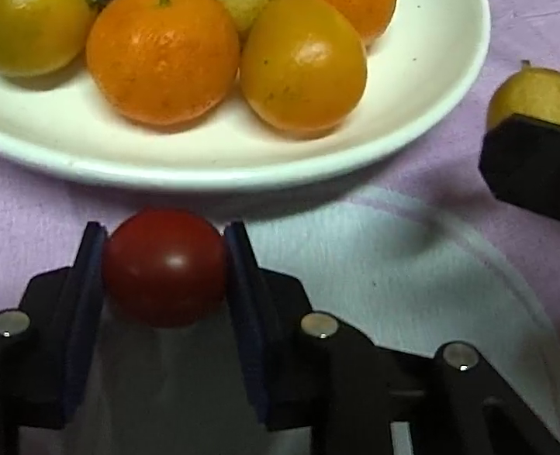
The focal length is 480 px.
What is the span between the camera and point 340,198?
5.86 inches

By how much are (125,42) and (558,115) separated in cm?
10.8

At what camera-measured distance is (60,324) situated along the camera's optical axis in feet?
0.27

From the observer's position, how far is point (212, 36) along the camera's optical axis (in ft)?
0.39

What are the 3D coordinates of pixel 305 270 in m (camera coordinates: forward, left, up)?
(0.138, -0.007, -0.012)

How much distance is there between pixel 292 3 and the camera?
124 mm

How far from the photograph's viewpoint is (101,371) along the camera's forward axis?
0.11m

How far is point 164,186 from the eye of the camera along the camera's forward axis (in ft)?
0.33

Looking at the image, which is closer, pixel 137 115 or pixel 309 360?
pixel 309 360

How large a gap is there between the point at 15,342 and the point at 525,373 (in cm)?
14.7

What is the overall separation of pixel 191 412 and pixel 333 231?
66mm

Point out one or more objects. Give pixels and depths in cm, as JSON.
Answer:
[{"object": "red cherry tomato", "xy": [164, 278], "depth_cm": 10.2}]

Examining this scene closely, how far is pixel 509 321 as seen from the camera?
146mm

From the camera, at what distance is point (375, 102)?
156 millimetres

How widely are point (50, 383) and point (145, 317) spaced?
3.6 cm

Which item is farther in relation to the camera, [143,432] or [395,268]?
[395,268]

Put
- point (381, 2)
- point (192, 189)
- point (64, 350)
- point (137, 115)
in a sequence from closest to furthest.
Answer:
point (64, 350)
point (192, 189)
point (137, 115)
point (381, 2)

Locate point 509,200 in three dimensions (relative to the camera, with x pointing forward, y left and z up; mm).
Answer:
(94, -50, 3)
